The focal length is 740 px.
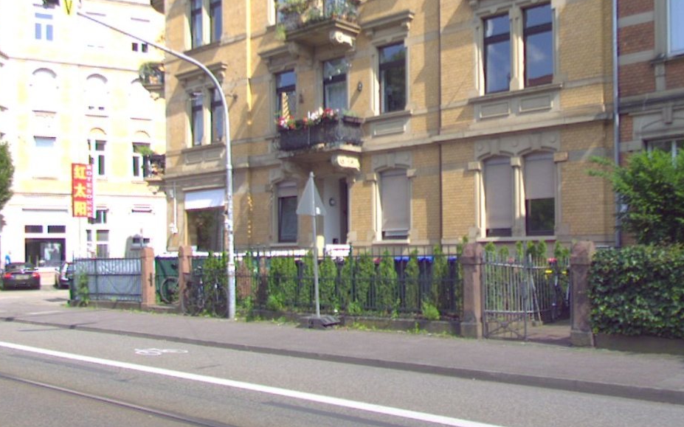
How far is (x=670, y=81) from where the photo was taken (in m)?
16.0

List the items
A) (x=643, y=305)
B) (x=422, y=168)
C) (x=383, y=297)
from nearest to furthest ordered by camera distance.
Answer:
(x=643, y=305) → (x=383, y=297) → (x=422, y=168)

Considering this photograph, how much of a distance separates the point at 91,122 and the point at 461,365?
129 feet

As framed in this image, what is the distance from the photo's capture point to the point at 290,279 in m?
16.1

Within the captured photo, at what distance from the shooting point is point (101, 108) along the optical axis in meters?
45.3

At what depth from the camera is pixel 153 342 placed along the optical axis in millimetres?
14244

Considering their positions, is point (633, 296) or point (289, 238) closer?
point (633, 296)

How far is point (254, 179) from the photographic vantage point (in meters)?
25.6

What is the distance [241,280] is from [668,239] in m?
8.98

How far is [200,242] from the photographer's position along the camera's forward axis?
3149 centimetres

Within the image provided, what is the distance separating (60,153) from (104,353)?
34346 millimetres

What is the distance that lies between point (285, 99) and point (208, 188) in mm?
5429

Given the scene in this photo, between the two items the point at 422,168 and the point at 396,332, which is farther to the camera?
the point at 422,168

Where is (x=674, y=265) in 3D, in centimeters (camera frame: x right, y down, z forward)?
(460, 70, 1000)

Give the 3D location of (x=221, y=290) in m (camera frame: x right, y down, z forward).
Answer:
(-2.77, 1.73, 17.05)

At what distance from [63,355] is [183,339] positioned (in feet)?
8.18

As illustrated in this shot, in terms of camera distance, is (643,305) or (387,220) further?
(387,220)

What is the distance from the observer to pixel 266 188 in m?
25.1

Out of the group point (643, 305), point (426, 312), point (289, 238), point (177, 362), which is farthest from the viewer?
point (289, 238)

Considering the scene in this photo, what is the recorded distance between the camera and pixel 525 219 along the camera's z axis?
18421 mm

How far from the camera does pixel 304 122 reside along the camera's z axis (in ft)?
79.0

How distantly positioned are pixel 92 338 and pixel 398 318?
6.60 m

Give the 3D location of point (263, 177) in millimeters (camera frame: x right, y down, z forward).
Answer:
(-2649, -1191, 25373)
